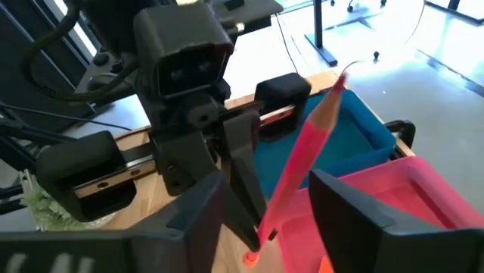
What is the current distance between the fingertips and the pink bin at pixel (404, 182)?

It's 16.6 in.

